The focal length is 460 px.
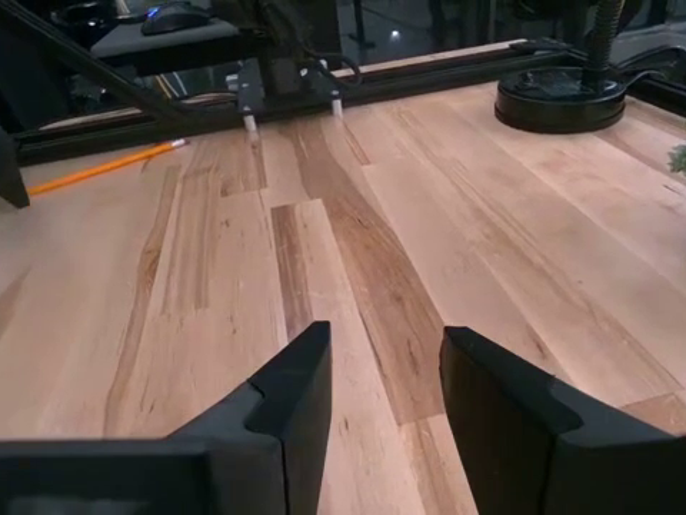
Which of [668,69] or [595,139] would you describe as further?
[668,69]

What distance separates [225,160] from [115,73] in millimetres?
170

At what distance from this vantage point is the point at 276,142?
51.8 centimetres

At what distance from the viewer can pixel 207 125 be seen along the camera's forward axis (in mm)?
568

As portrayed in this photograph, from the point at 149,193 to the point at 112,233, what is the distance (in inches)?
2.74

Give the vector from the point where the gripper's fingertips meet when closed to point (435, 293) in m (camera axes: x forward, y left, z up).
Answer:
(0.173, -0.044, -0.002)

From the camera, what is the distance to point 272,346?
0.262 m

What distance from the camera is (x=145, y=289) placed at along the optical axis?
1.052 feet

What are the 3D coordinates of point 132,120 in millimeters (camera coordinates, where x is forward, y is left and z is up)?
(583, 263, 170)

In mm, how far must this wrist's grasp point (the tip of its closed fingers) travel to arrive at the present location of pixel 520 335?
161

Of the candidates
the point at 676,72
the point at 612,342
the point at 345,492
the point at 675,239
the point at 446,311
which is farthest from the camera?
the point at 676,72

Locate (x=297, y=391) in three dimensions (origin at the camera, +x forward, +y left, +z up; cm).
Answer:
(7.1, 0.7, -2.0)

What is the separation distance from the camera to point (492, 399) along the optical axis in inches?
2.95

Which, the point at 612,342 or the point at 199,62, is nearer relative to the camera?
the point at 612,342

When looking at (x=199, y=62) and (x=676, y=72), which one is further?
(x=199, y=62)

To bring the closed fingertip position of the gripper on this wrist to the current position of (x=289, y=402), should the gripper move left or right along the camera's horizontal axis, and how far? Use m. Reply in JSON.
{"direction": "left", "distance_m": 0.019}

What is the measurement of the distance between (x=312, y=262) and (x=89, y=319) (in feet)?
0.491

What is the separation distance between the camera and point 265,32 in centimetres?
52.1

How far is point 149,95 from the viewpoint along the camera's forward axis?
54.1 cm

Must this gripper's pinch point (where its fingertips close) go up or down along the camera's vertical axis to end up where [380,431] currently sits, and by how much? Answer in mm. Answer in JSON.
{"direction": "down", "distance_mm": 59}

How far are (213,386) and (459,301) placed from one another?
14.6 centimetres

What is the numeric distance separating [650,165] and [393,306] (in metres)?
0.268

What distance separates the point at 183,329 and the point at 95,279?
0.342 feet

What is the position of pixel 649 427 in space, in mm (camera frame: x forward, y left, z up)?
(61, -41, -23)

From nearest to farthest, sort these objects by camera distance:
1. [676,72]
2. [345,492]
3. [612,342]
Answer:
[345,492]
[612,342]
[676,72]

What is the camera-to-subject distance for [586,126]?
443mm

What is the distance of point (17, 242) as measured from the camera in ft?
1.311
